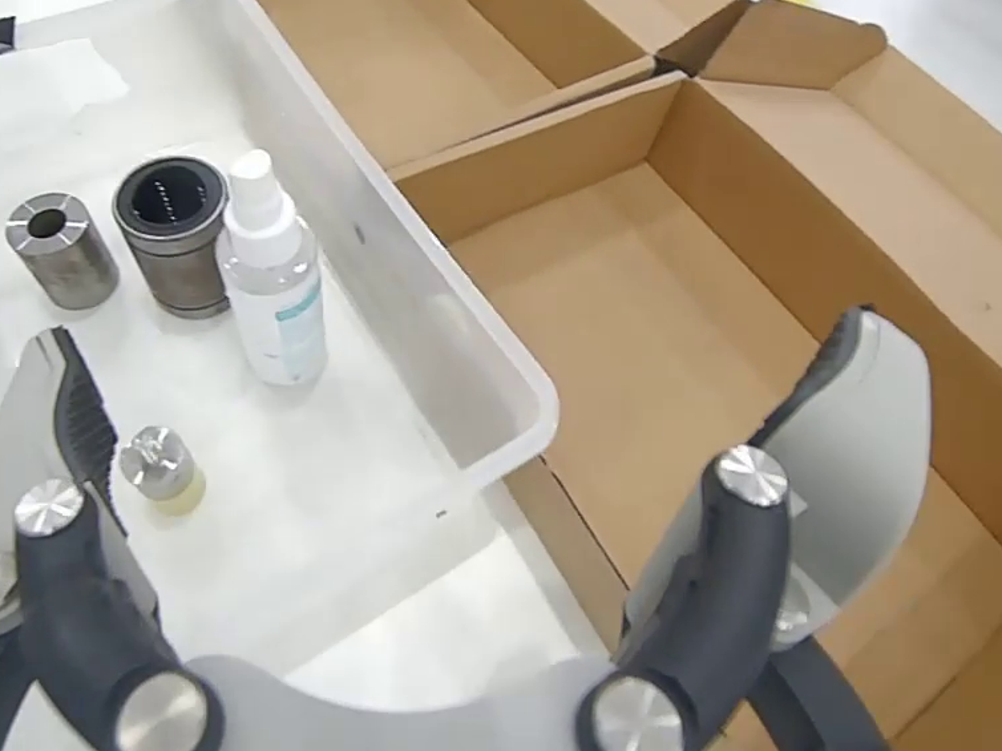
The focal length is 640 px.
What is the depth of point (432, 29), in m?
0.479
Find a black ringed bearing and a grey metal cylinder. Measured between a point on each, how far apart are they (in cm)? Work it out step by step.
Black ringed bearing: at (173, 239), depth ≈ 27.9 cm
Grey metal cylinder: at (60, 254), depth ≈ 29.6 cm
Gap in the image plane ≈ 6.1 cm
Depth gap = 29.6 - 27.9 = 1.7 cm
Straight-line distance = sqrt(gap in the image plane^2 + depth gap^2) = sqrt(6.1^2 + 1.7^2) = 6.3 cm
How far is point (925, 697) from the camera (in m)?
0.259
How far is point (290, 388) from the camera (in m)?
0.318
